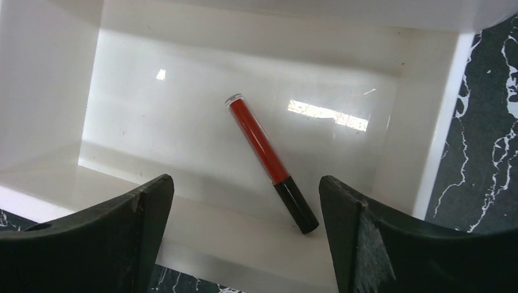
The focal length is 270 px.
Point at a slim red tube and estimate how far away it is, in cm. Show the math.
Location: (269, 160)
Edge pixels: (231, 96), (312, 231)
Size in pixels = sqrt((312 - 231)^2 + (231 - 96)^2) = 157 px
Actual size: about 10.8 cm
Depth = focal length * actual size / size in pixels = 270 * 10.8 / 157 = 18.6 cm
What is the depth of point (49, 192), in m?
0.161
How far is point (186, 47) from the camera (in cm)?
19.6
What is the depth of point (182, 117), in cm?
19.5
